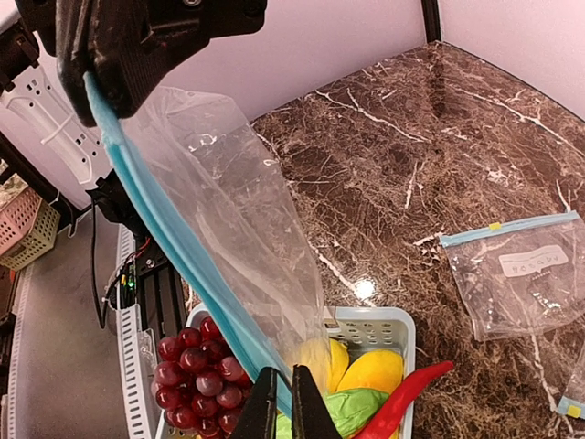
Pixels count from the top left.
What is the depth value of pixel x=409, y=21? 61.4 centimeters
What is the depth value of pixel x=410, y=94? 51.4 centimeters
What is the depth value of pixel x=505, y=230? 30.6 centimeters
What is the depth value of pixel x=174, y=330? 38.2 centimeters
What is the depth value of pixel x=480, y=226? 32.6 centimeters
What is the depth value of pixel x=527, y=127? 37.9 centimeters
